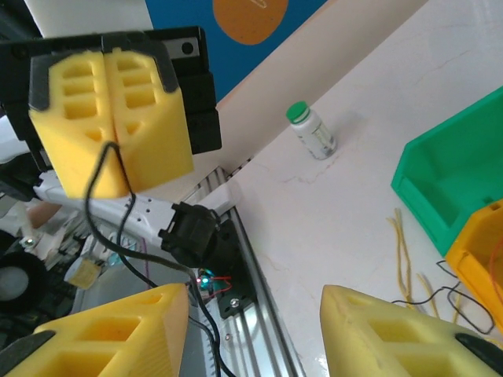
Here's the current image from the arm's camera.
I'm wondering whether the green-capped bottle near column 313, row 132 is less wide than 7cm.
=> yes
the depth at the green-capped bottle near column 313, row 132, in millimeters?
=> 519mm
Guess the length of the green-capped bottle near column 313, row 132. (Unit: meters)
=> 0.11m
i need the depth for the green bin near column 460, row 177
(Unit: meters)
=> 0.38m
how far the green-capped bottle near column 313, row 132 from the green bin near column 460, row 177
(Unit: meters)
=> 0.22m
